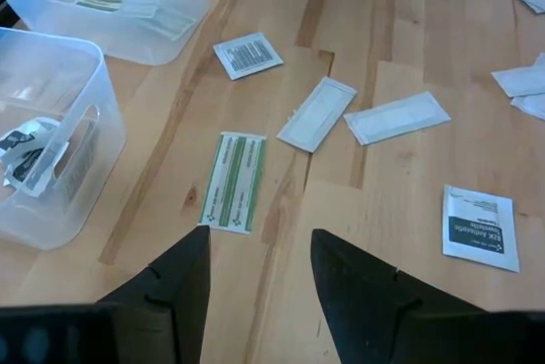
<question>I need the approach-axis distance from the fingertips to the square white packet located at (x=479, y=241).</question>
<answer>Roughly 4.3 inches ahead of the tips.</answer>
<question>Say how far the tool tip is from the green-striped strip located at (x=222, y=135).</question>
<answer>7.4 inches in a straight line.</answer>
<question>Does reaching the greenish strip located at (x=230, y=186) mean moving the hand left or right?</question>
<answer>My answer: left.</answer>
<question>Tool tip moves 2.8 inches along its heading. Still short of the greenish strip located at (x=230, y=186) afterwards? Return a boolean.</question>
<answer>True</answer>
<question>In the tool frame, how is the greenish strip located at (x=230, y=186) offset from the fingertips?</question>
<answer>Move the gripper 0.6 inches left, 1.4 inches down and 5.8 inches forward.</answer>
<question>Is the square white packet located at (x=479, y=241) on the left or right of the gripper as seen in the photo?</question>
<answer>Right, as far as I can tell.</answer>
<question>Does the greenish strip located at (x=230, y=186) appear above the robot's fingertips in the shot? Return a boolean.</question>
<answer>True.</answer>
